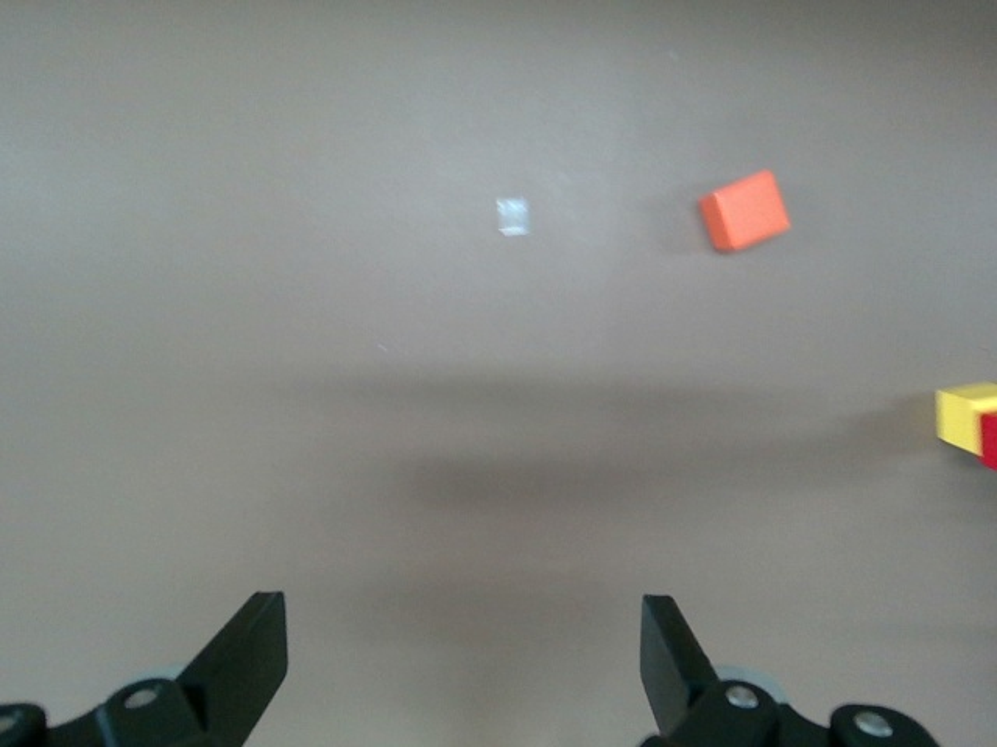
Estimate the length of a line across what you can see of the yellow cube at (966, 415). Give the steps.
True size ≈ 5.7 cm
Endpoints: (966, 386), (966, 448)
Size in the image = 448 - 386 = 62 px
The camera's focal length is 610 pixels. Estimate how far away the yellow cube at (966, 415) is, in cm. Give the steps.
Distance from the camera = focal length · true size / size in the image = 610 · 5.7 / 62 = 56.1 cm
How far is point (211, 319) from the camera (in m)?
0.56
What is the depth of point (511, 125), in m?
0.52
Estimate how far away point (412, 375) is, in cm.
57.0
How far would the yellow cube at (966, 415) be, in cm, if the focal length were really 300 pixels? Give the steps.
Distance from the camera = focal length · true size / size in the image = 300 · 5.7 / 62 = 27.6 cm
